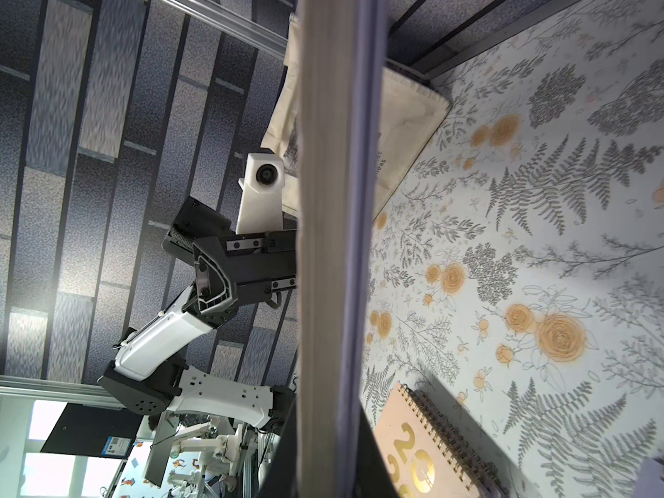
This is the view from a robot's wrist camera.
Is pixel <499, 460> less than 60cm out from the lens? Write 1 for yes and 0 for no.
1

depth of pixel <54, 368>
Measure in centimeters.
75.7cm.

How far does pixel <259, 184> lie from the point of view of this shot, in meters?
0.263m.

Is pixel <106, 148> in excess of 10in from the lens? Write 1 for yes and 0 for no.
1

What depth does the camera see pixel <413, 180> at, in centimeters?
55.3cm.

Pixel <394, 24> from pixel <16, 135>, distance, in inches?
33.5in.

